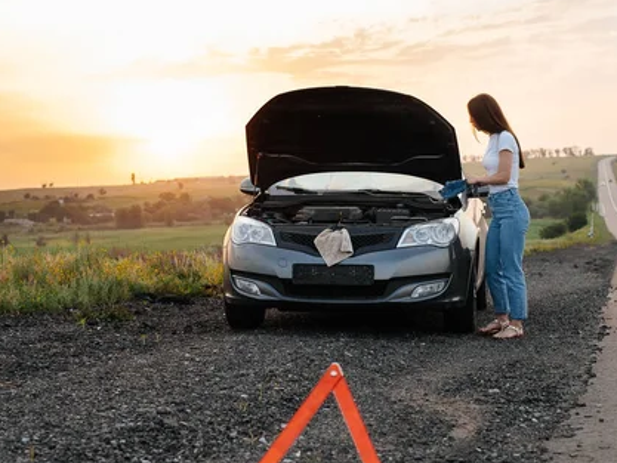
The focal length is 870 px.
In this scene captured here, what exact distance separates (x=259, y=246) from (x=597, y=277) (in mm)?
11034

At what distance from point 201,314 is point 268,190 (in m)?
1.75

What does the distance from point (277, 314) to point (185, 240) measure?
13.0 metres

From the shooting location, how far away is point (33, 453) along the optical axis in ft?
14.6

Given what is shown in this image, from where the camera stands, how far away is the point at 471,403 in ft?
18.6

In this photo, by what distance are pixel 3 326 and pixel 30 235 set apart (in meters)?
17.6

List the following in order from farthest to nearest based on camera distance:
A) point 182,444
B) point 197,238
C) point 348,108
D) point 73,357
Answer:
point 197,238 → point 348,108 → point 73,357 → point 182,444

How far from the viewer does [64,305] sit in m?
10.1

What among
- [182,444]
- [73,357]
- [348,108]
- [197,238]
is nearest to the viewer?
[182,444]

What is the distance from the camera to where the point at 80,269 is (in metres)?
11.9

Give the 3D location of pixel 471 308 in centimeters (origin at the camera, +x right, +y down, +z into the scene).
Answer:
(159, 75, 842)

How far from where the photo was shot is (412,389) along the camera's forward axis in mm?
6095

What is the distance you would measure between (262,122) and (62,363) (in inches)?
137

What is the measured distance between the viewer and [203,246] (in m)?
16.8

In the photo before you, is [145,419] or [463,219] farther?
[463,219]

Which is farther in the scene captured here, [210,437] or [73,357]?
[73,357]

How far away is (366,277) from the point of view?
797cm

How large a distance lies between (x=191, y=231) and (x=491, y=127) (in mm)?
26419

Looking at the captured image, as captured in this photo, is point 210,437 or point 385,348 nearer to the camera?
point 210,437

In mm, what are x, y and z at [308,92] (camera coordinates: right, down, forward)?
(2, -1452, 9139)

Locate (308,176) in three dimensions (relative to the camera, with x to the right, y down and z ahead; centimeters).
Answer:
(0, -60, 960)

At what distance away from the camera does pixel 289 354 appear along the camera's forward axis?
7.09 m

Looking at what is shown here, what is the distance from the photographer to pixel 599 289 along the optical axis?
14.2 metres
